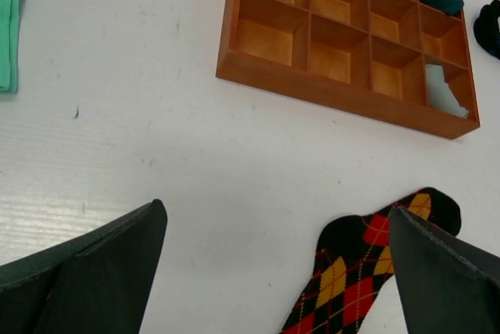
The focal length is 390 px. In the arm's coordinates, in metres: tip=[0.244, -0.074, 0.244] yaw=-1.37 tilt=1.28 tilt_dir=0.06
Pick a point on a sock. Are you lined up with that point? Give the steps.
Sock: pixel (348, 299)
Where the gripper would land if lowered straight down: (172, 270)
Error right in the picture ≈ 0.179 m
Error up in the picture ≈ -0.020 m
Picture right, in the arm's axes = (cos(yaw), sin(yaw)) = (cos(-1.37), sin(-1.37)) = (0.199, -0.980)
Picture up, in the arm's axes = (-sin(yaw), cos(yaw)) = (0.980, 0.199)
Move = error right × picture right + error up × picture up = 0.179 × (0.199, -0.980) + (-0.020) × (0.980, 0.199) = (0.016, -0.179) m
Goal = tip + move = (0.244, -0.074) + (0.016, -0.179) = (0.260, -0.253) m
Distance to move = √(0.016² + (-0.179)²) = 0.180 m
Lined up (within 0.02 m)? 0.180 ≥ 0.02, so no
